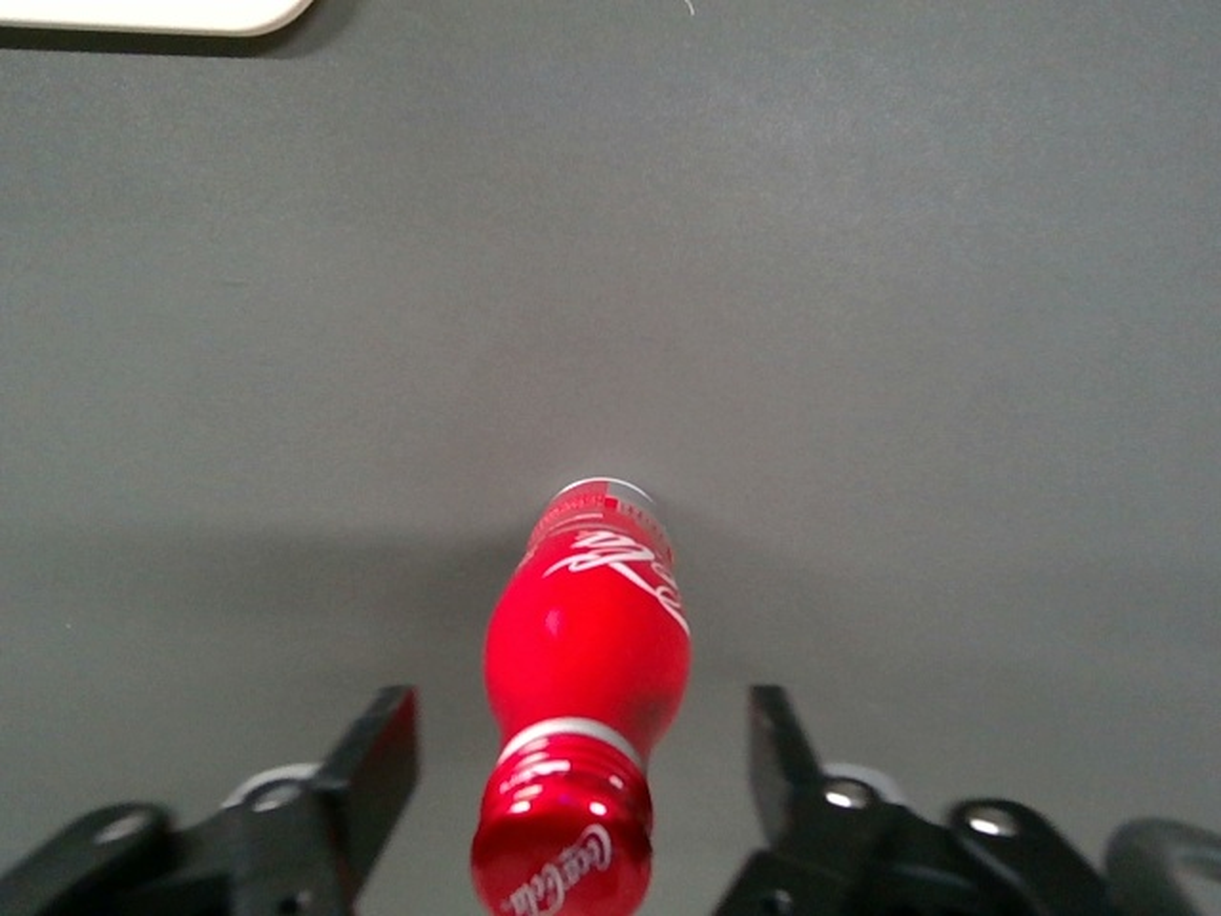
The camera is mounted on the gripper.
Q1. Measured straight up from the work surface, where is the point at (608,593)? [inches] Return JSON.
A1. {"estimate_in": 5.4}

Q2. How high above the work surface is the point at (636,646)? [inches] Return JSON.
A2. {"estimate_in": 5.6}

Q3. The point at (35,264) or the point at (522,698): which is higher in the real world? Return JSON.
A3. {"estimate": "point at (522,698)"}

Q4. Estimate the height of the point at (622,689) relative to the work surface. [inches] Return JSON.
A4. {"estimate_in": 5.8}

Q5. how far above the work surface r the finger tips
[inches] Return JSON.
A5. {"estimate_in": 5.4}

